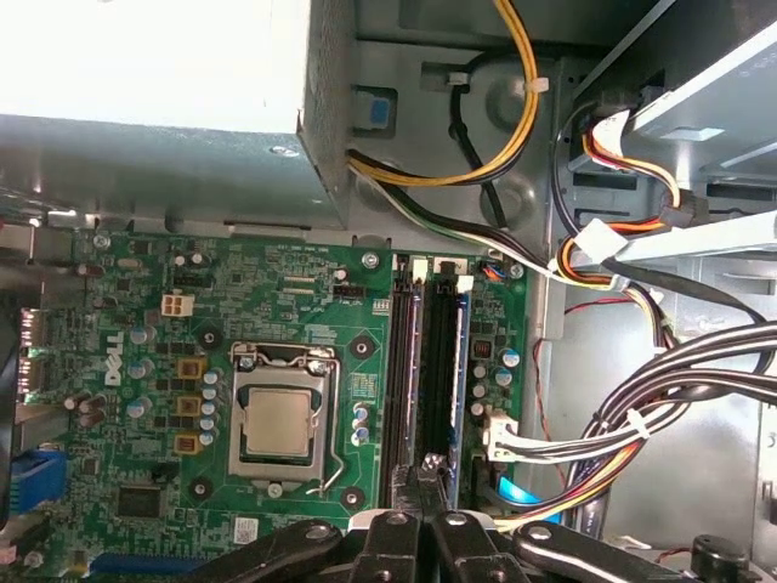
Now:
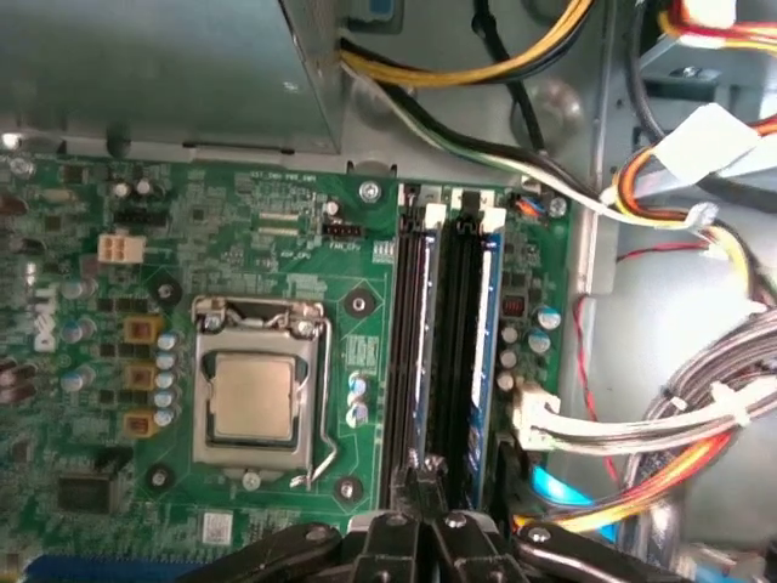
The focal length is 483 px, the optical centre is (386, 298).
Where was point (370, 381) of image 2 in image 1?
[371, 409]
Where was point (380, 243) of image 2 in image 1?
[378, 300]
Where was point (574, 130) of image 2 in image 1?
[531, 210]
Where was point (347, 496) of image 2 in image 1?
[352, 503]
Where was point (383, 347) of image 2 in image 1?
[380, 382]
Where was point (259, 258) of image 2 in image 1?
[283, 311]
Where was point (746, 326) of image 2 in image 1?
[649, 364]
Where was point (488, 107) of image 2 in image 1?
[462, 192]
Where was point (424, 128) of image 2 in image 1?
[412, 213]
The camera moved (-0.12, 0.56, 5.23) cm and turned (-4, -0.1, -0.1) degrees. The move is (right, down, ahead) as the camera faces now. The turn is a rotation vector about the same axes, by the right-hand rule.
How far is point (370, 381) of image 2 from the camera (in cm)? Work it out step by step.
Match in image 1: (371, 409)
Lens distortion: small
With the camera's turn undone = (371, 409) rotated by (4, 0.1, 0.1) degrees = (372, 374)
Disparity in y = 374 - 381 = -7 px, too small to triangulate
Depth ≈ 19.1 cm
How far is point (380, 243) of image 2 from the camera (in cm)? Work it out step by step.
Match in image 1: (378, 300)
Lens distortion: small
With the camera's turn undone = (378, 300) rotated by (4, 0.1, 0.1) degrees = (379, 266)
Disparity in y = 266 - 243 = 23 px
Pixels from centre = 266 - 298 = -32 px
Depth = (focal length * move down - pixels from centre * move ahead) / disparity = (483 * 0.56 - (-32) * 5.23) / 23 = (270.48 - (-167.36)) / 23 = 437.84 / 23 = 19.0 cm
